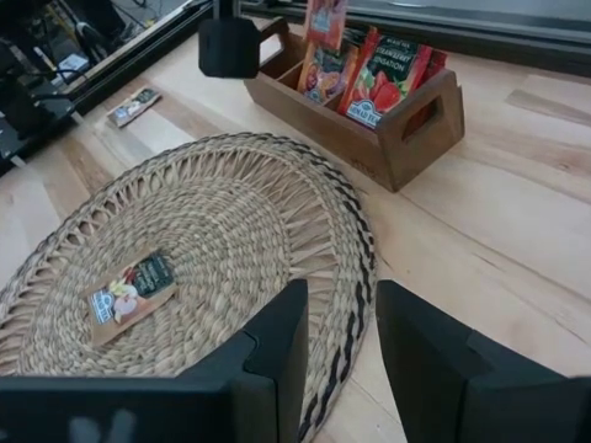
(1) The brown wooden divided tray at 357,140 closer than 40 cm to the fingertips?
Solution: yes
